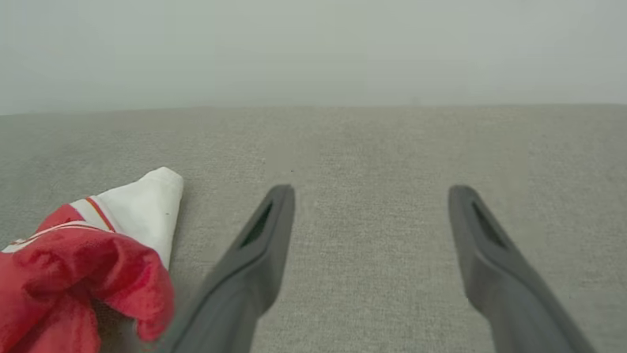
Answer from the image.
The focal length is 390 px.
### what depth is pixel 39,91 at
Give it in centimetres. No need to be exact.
76 centimetres.

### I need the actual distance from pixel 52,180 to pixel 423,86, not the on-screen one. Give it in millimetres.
499 millimetres.

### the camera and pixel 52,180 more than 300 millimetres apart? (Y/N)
Y.

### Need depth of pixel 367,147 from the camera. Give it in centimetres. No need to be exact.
38 centimetres.

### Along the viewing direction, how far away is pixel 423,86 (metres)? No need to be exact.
0.61 metres.

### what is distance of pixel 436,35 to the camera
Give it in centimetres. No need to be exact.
55 centimetres.

